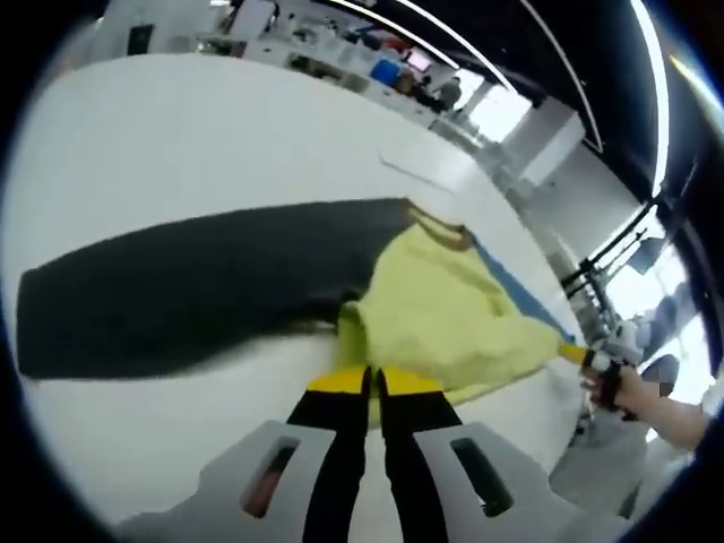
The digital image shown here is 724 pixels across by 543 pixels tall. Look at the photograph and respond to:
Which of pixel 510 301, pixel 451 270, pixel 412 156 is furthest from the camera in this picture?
pixel 412 156

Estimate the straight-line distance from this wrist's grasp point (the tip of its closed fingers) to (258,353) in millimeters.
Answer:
67

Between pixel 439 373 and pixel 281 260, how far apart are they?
14.3 cm

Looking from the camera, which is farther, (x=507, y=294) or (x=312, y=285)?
(x=507, y=294)

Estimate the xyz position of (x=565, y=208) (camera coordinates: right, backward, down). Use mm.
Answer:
(3828, -3508, -1117)

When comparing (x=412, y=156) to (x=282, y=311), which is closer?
(x=282, y=311)

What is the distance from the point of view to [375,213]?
0.910ft

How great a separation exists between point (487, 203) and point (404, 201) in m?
0.446

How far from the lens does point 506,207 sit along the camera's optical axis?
2.624 ft

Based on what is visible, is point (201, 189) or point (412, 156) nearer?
point (201, 189)

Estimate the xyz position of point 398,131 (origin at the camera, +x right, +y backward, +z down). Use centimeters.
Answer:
(8.0, -63.1, -39.5)

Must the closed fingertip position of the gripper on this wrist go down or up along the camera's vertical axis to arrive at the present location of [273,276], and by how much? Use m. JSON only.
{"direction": "up", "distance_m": 0.042}

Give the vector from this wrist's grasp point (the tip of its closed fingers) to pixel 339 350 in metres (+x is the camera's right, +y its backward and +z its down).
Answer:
(-0.019, -0.029, 0.007)

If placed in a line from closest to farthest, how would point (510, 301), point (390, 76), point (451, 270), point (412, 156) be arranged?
point (451, 270) → point (510, 301) → point (412, 156) → point (390, 76)

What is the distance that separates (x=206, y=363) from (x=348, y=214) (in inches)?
7.74

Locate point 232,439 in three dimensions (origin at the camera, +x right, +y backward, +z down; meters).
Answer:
(-0.076, -0.088, 0.095)

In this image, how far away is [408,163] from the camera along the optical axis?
1.541 ft

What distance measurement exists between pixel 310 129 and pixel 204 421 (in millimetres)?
410

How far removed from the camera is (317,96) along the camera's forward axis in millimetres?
510

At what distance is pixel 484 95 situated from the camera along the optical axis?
16.714 feet

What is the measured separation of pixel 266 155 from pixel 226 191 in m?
0.090

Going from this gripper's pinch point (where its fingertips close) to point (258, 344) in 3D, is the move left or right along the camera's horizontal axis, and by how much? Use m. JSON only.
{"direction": "left", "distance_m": 0.068}

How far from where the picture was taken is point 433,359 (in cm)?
14.5

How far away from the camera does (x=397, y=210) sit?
30.6 centimetres

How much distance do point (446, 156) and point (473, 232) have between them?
45.3 centimetres

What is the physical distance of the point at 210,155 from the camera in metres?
0.201

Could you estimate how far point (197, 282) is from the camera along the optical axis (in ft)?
0.417
